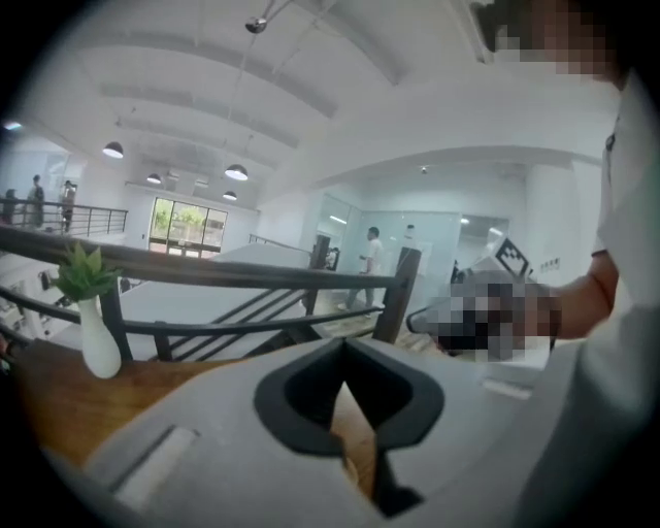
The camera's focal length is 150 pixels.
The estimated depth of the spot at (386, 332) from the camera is 1.31 m.
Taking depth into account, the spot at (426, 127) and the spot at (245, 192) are 7.07 m apart.
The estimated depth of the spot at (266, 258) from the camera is 1.99 m.
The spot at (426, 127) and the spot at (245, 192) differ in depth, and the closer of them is the spot at (426, 127).
